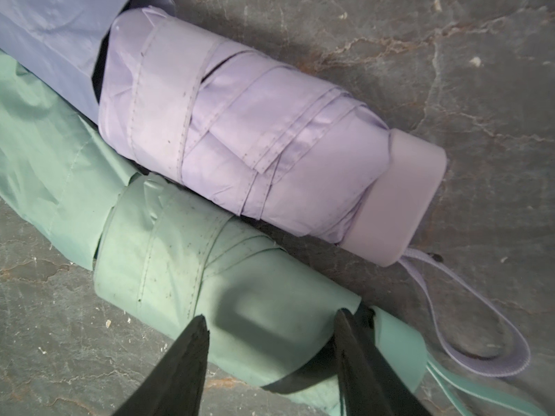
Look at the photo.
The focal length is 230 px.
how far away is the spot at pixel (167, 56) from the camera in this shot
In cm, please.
9.9 cm
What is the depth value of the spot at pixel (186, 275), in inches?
4.2 in
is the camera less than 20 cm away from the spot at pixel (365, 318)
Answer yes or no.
yes
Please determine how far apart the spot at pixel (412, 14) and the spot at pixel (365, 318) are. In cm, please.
13.3 cm
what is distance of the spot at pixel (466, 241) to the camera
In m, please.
0.117 m
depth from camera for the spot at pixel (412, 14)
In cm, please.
11.1 cm
